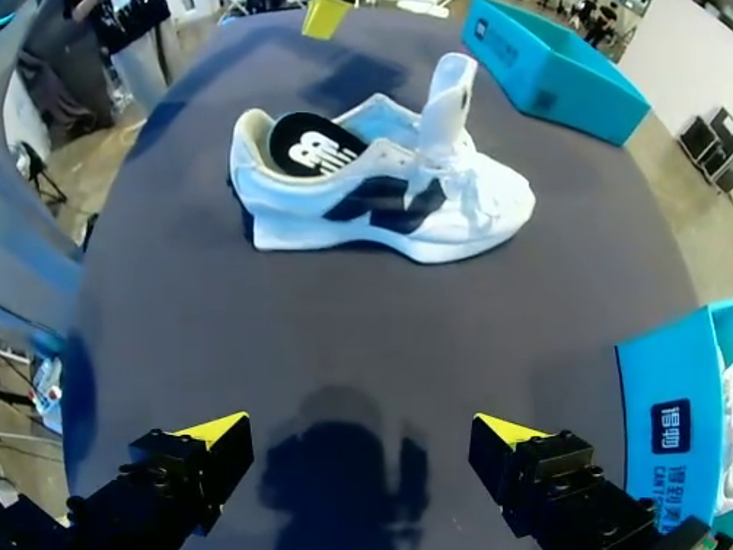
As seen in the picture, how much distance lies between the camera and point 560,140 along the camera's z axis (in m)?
0.417

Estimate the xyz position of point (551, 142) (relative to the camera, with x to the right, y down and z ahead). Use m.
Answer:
(0.305, -0.229, 0.409)

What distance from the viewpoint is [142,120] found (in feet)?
5.053

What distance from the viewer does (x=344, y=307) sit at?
0.265 m

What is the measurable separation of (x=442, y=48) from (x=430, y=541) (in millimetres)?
816

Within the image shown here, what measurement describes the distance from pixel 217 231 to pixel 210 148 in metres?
0.146

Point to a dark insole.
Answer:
(314, 148)

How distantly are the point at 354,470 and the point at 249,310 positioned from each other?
0.537ft

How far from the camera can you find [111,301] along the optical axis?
0.249 meters

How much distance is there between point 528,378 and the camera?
0.246 meters

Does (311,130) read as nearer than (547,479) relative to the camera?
No

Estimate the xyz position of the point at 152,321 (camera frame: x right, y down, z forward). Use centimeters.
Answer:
(-20.9, 4.0, 24.4)

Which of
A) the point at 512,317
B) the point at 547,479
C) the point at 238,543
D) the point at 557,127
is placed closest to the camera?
the point at 547,479

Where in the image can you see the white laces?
(477, 190)

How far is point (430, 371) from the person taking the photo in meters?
0.245

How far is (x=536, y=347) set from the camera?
0.260 meters

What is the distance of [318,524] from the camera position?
18.3 centimetres

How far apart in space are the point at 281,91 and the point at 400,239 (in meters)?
0.334

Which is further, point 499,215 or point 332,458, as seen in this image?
point 499,215

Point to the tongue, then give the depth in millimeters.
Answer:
(449, 101), 160 millimeters
